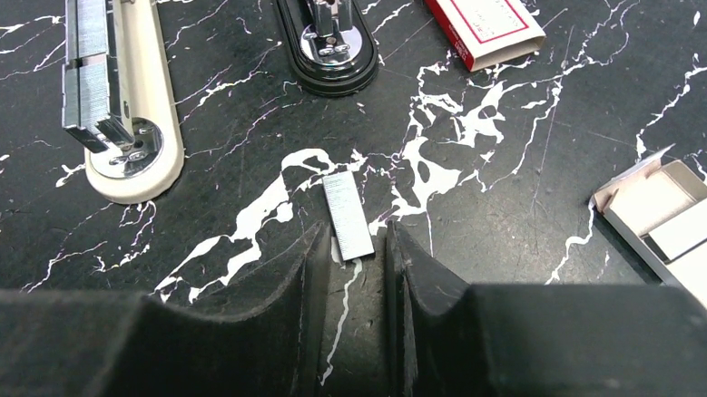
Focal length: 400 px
Input: I need to line up with the open cardboard tray at pixel [691, 235]. How far sideways? Report lengths in centimetres. Reply in plain English.
Output: 12.7 cm to the right.
Input: Along the approach axis, how far is the black stapler at pixel [323, 39] ahead of the jaws? Report lengths in centimetres. Reply in plain English.
Output: 8.2 cm.
Input: Which one's nearer to the gripper jaws — the beige stapler at pixel [128, 116] or the red-and-white staple box at pixel [477, 12]? Reply in plain English.
Output: Closest is the beige stapler.
Input: distance gripper fingertips→the short silver staple strip at pixel [348, 216]? Report lengths in centimetres. Reply in plain English.
Output: Roughly 0.7 cm.
Input: Should the hand be moved left or right to match up with the black stapler at pixel [323, 39]? Reply in plain English.
Output: Left, judging by the image.
